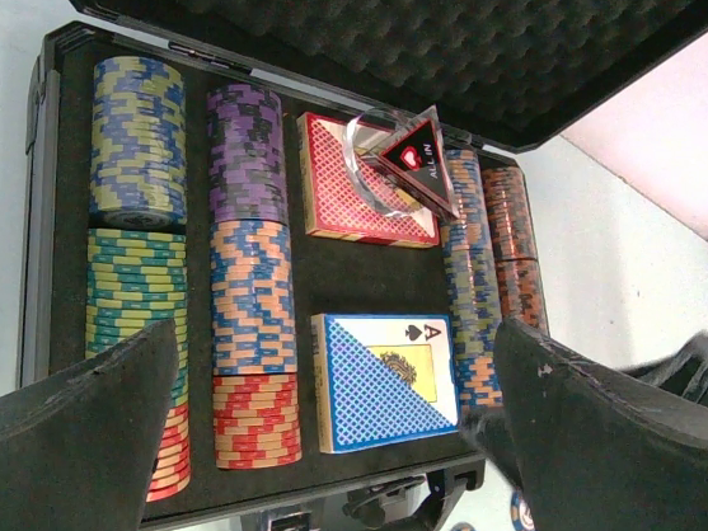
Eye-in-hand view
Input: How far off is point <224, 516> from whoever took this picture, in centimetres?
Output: 22.1 centimetres
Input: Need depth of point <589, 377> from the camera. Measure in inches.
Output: 3.9 inches
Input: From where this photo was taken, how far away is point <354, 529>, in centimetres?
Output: 29.7 centimetres
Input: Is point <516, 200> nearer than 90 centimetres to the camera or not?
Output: yep
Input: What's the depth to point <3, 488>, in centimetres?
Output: 7.1 centimetres
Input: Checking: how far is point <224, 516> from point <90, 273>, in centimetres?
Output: 11.1 centimetres
